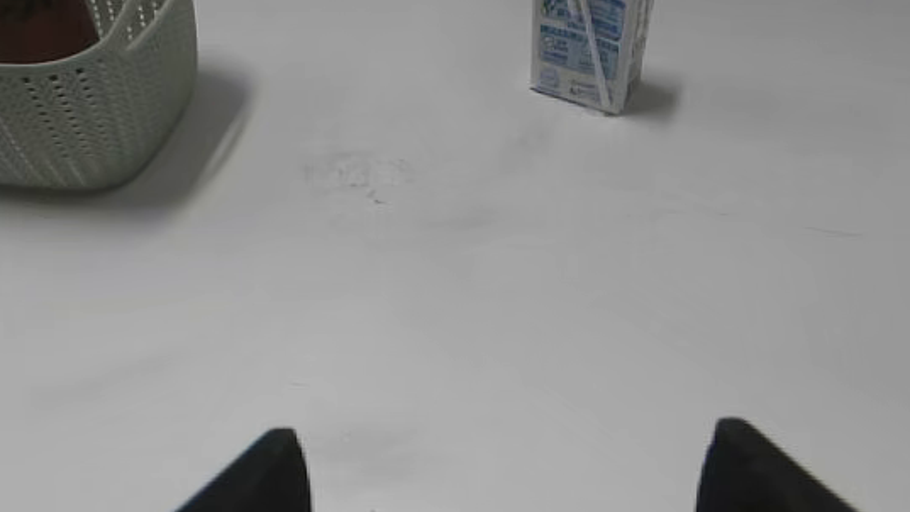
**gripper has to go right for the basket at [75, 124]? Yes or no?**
no

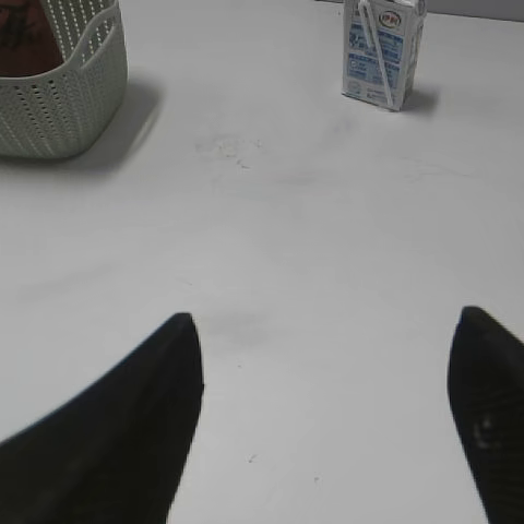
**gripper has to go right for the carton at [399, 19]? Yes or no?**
yes

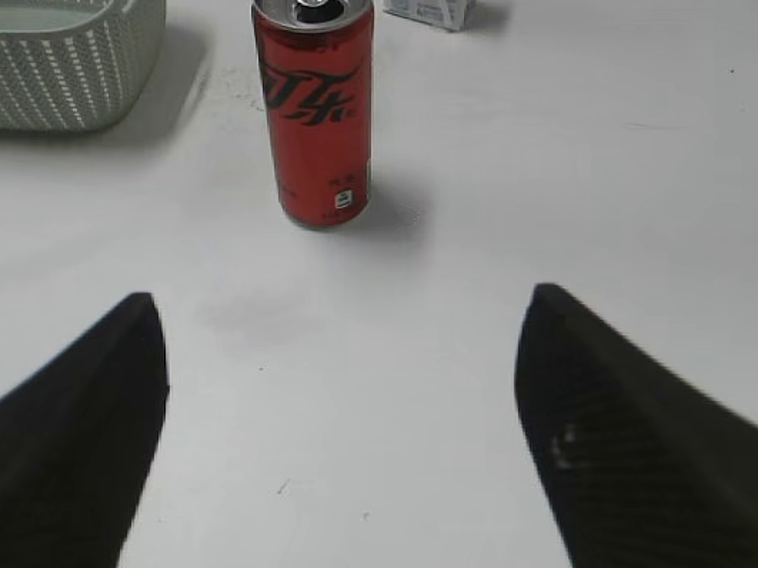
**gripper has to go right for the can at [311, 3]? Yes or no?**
no

